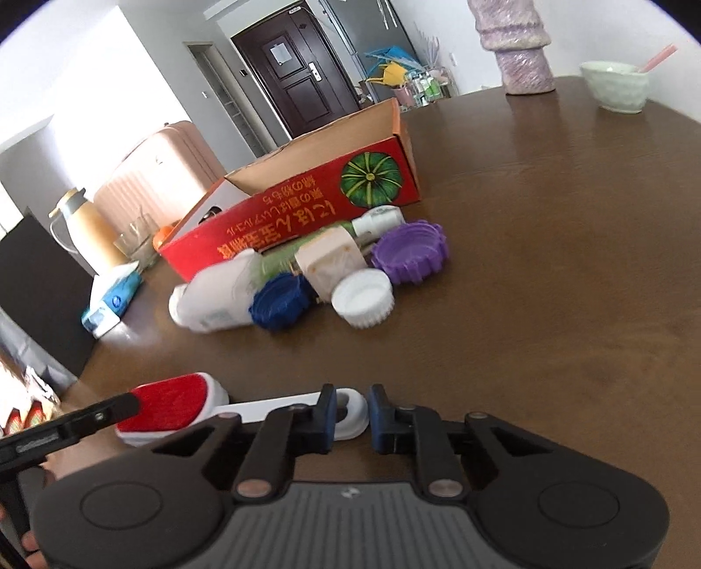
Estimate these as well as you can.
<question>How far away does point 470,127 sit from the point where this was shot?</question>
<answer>It's roughly 39.9 cm from the lens.</answer>
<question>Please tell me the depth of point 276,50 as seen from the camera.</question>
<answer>It's roughly 340.0 cm from the lens.</answer>
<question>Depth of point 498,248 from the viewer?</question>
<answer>Looks like 21.2 cm.</answer>
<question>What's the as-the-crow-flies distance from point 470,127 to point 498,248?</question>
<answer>Close to 30.6 cm.</answer>
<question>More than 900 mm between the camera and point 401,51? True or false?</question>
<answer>true</answer>
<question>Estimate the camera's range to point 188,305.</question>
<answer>Looks like 28.1 cm.</answer>
